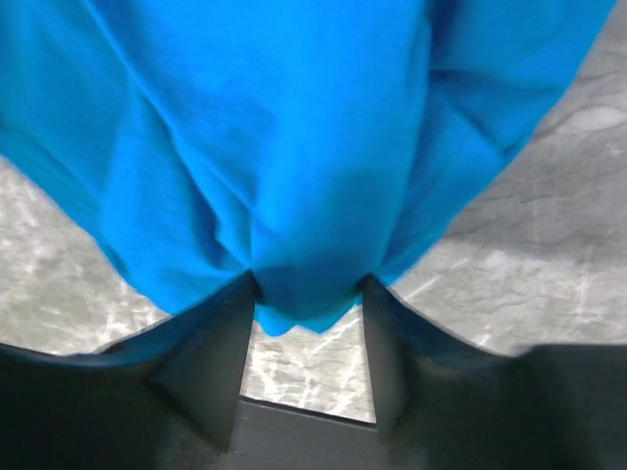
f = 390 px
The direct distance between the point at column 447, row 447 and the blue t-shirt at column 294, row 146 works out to 8.7 centimetres.
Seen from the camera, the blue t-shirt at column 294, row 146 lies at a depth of 11.7 centimetres.
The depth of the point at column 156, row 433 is 6.7 centimetres.
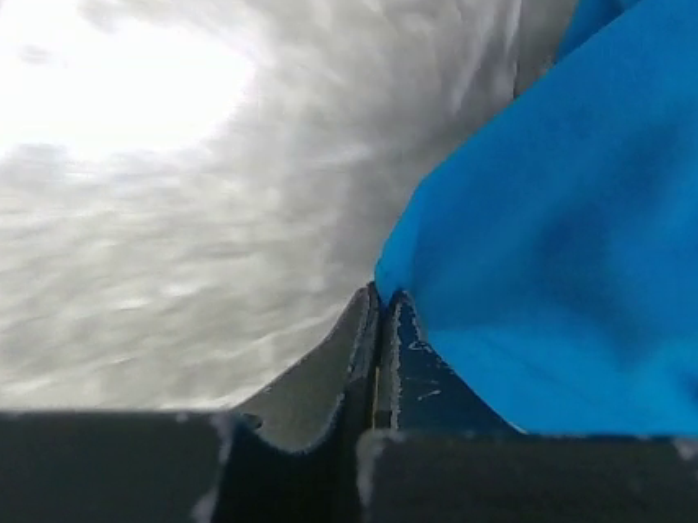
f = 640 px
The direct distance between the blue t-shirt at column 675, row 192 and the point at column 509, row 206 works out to 3.8 centimetres.
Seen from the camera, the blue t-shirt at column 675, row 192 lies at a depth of 13.7 centimetres.
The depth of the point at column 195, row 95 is 14.0 centimetres.
